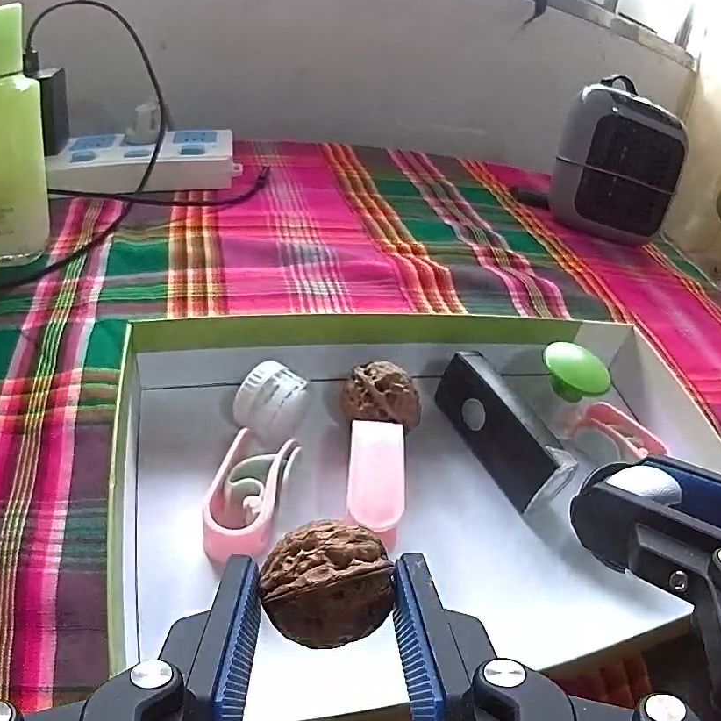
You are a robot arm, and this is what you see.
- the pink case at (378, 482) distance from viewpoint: 6.7in
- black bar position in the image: (505, 439)
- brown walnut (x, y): (325, 596)
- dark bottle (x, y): not in view
